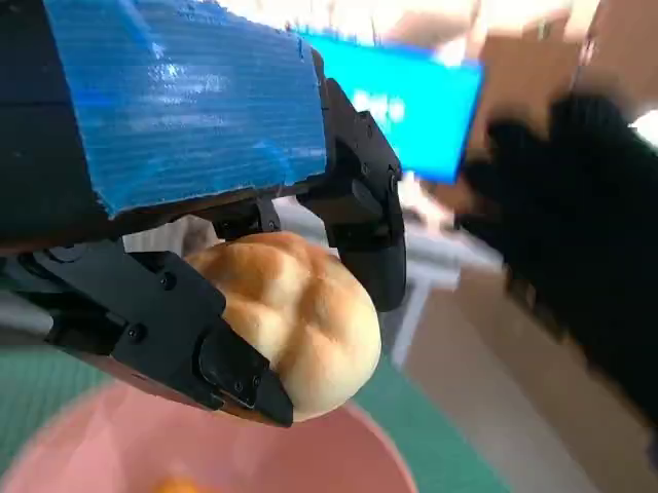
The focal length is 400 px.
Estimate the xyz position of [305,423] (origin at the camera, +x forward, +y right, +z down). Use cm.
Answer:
(27.9, -1.5, 12.1)

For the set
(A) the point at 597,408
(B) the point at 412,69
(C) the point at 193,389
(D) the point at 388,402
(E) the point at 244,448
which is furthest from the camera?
(A) the point at 597,408

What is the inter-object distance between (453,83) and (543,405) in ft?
4.652

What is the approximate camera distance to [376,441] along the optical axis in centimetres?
25.3

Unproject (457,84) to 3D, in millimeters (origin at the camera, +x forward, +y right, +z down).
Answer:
(1081, 349, -444)

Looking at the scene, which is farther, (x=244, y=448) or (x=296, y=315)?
(x=244, y=448)

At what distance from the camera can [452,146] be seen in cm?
112.4

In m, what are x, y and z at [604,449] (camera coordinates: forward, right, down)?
(1.538, 1.065, 0.772)

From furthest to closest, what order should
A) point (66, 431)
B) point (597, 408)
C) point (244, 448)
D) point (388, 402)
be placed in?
point (597, 408), point (388, 402), point (244, 448), point (66, 431)

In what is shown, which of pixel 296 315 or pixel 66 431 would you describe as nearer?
pixel 296 315

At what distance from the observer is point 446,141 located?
112.1cm

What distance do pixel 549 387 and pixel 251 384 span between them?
84.32 inches

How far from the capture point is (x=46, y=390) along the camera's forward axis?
0.331 metres

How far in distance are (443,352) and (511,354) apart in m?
0.422

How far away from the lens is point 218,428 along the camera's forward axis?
0.272 metres

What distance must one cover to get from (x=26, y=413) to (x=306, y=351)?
0.311 m

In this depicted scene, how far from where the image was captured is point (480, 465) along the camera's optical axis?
0.374m

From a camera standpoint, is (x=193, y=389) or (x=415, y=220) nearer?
(x=193, y=389)

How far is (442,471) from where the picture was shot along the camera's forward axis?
1.167 feet

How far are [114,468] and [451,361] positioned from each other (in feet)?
6.094

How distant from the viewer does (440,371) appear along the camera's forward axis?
179.0cm

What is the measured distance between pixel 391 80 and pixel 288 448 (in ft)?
3.314

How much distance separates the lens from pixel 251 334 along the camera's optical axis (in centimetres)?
11.2
